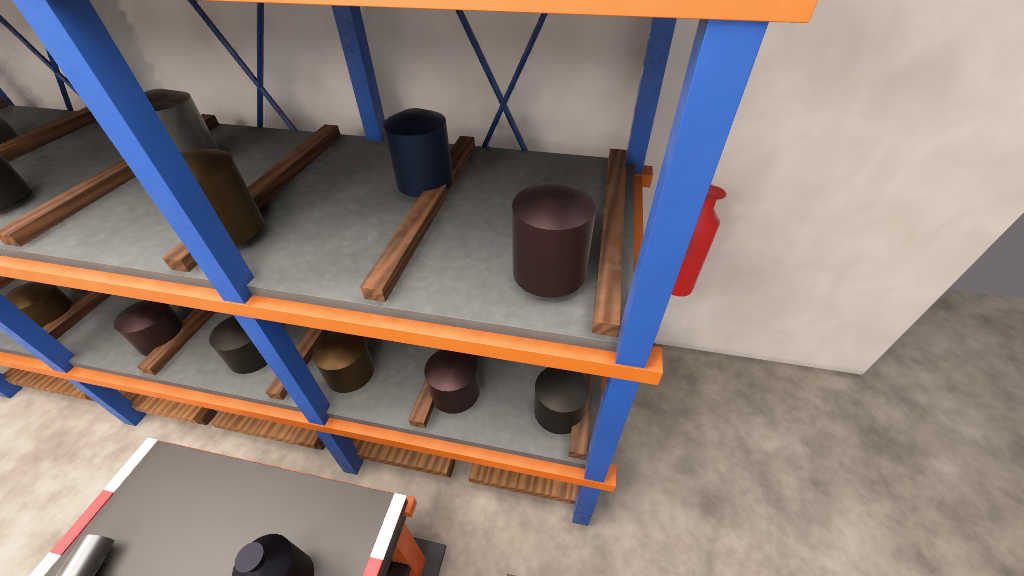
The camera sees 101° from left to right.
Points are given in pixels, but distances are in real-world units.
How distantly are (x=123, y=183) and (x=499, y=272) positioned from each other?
1.93 metres

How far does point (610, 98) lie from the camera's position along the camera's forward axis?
2.12 meters

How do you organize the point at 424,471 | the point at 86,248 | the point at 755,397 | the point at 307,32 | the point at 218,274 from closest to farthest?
the point at 218,274 < the point at 86,248 < the point at 307,32 < the point at 424,471 < the point at 755,397

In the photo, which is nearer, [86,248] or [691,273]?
[86,248]

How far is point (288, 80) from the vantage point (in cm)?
240.4

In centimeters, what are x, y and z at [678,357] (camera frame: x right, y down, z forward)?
(125.0, 52.2, 319.1)

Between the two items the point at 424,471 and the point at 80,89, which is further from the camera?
the point at 424,471

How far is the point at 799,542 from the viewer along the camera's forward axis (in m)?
2.31

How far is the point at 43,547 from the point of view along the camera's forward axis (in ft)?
7.65

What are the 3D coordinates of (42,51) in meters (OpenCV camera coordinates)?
(-2.879, -1.450, 2.606)

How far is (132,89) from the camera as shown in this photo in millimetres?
1069

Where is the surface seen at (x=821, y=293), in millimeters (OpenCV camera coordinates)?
(1934, 34, 2655)

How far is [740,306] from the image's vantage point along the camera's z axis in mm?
2861

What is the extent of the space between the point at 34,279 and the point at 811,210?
3614mm

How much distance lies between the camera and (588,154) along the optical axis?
2341mm

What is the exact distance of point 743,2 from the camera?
648mm

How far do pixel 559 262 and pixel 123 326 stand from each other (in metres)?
2.46

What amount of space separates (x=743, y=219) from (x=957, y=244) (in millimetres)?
1079

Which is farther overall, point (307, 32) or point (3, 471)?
point (3, 471)

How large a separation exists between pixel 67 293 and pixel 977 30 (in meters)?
4.98

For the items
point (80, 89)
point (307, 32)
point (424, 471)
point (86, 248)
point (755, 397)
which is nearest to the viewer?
point (80, 89)

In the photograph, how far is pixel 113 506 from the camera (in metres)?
1.68

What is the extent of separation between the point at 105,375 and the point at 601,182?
290.8 centimetres
